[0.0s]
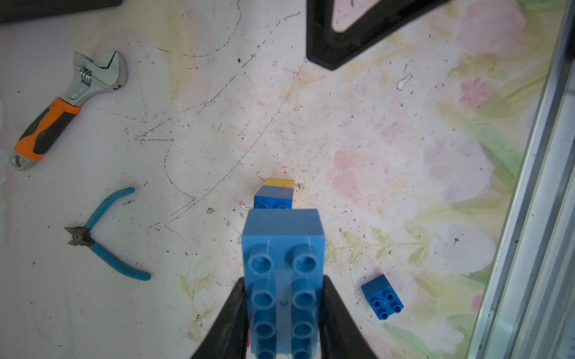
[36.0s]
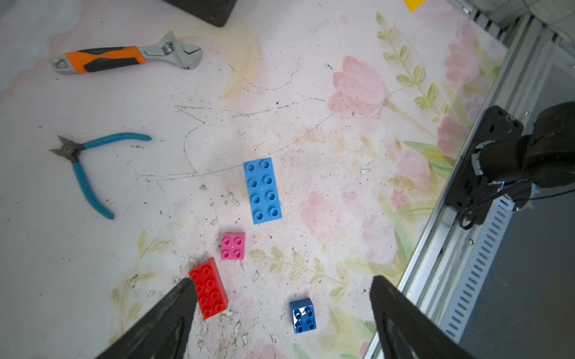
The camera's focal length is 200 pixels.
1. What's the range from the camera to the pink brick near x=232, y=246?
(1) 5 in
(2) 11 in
(2)
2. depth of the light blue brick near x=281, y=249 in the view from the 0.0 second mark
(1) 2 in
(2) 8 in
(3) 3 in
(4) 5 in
(3)
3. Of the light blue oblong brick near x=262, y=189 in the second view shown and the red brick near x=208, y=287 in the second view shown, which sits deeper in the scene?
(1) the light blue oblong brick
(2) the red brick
(2)
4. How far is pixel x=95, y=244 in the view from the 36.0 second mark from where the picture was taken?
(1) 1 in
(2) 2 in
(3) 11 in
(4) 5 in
(3)
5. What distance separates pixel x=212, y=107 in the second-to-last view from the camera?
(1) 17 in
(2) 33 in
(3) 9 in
(3)
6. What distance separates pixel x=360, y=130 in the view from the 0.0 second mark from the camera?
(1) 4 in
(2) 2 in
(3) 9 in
(3)
